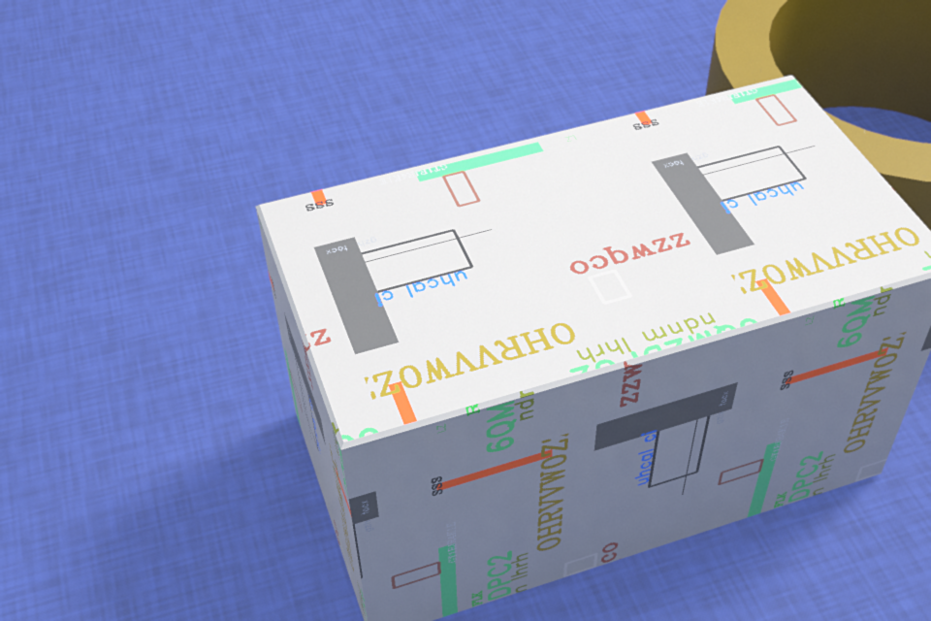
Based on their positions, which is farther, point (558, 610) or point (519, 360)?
point (558, 610)

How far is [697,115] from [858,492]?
0.312 ft

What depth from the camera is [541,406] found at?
0.220 metres

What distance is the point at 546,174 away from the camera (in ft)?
0.838

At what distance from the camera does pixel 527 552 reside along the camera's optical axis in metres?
0.256

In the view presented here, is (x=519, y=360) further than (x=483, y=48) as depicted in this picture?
No

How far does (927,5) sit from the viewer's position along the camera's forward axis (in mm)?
350

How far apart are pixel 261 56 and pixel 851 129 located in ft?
0.644

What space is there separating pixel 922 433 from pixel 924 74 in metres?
0.125

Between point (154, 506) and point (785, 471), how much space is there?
0.471ft

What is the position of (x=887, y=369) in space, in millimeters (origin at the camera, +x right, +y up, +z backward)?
(87, -12, -253)

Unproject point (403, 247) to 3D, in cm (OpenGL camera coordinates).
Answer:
(-1.2, 1.2, -24.1)

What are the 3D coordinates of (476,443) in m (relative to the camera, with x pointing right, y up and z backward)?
(0.002, -0.024, -0.222)

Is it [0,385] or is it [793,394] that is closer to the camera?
[793,394]

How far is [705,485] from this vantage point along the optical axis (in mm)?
262

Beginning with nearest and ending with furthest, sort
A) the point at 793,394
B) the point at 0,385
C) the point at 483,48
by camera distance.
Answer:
the point at 793,394 → the point at 0,385 → the point at 483,48

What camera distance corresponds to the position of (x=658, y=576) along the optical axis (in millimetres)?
270

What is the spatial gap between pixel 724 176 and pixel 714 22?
0.572 ft

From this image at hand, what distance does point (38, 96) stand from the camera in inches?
15.37

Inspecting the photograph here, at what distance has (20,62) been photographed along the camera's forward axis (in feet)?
1.322

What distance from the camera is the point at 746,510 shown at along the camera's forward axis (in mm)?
276

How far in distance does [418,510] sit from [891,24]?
0.720 ft

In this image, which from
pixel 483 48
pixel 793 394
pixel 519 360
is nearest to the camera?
pixel 519 360
